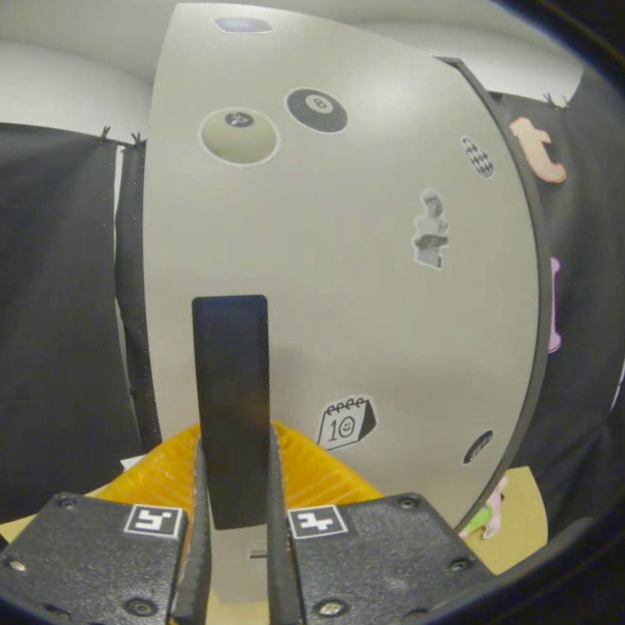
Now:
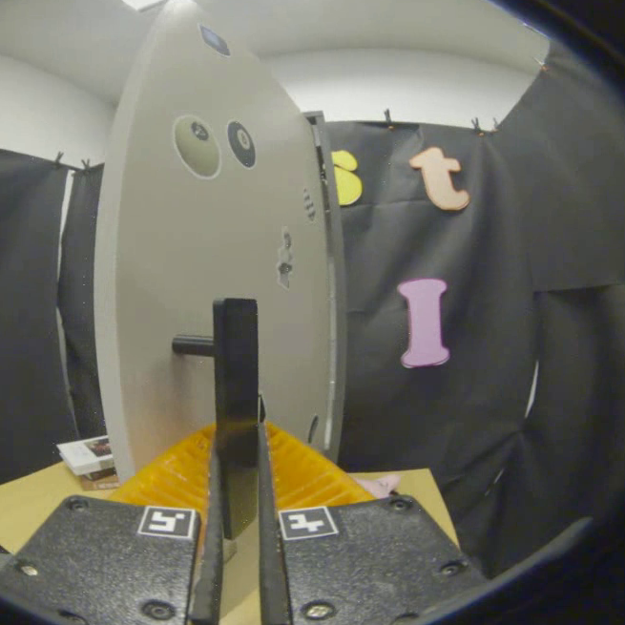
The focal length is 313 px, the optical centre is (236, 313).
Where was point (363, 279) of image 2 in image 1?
hidden
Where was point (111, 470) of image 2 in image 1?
hidden
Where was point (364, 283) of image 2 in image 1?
hidden
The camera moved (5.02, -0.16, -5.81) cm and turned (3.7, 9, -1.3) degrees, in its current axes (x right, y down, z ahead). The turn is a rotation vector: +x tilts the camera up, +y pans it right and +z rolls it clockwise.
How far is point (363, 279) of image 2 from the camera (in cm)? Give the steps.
Same point in image 1: hidden, so can't triangulate
Estimated depth ≈ 88.8 cm
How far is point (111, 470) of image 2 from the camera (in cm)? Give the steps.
Same point in image 1: hidden, so can't triangulate
Estimated depth ≈ 66.8 cm
